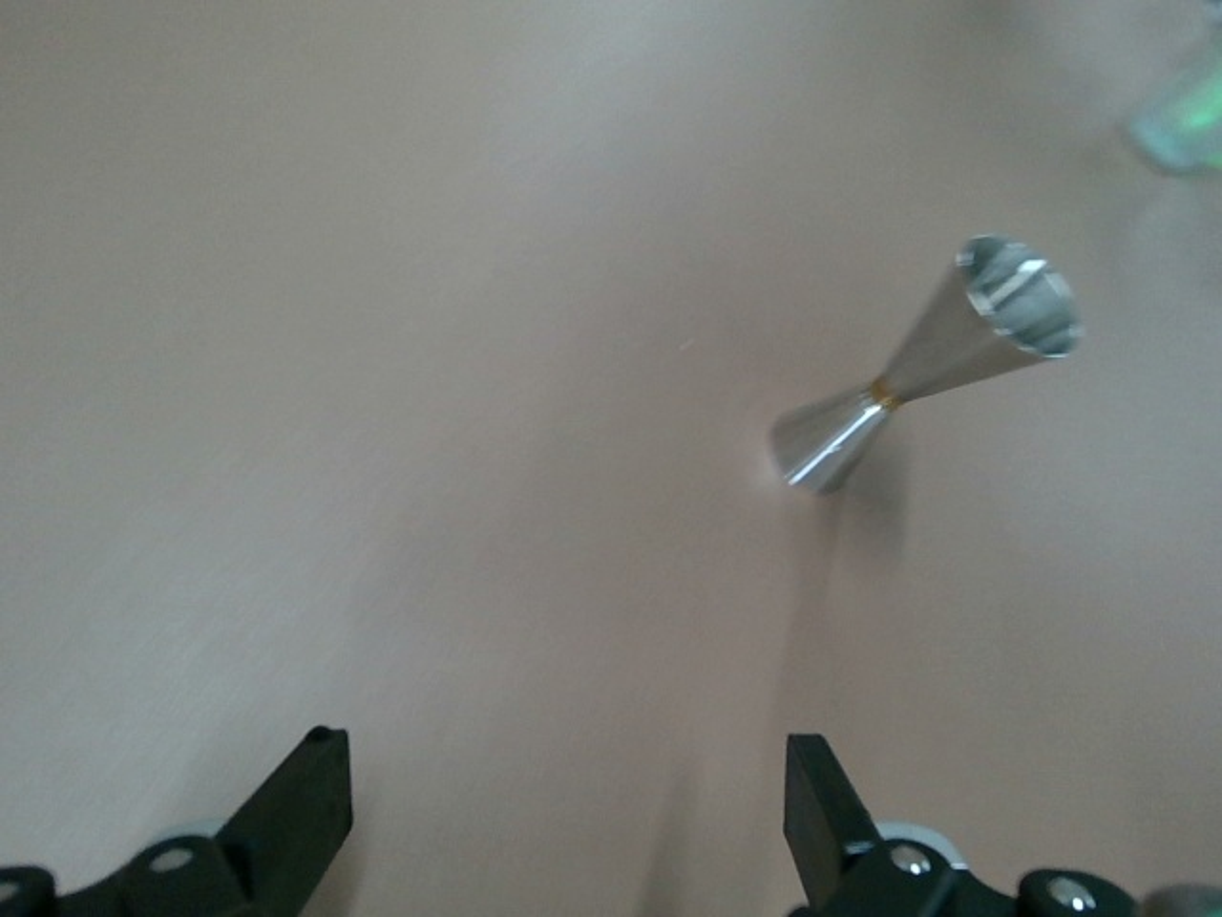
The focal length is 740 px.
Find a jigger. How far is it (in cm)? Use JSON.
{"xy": [1033, 329], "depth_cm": 24.3}
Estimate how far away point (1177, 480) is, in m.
0.423
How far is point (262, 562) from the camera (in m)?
0.217
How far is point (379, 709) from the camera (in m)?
0.212
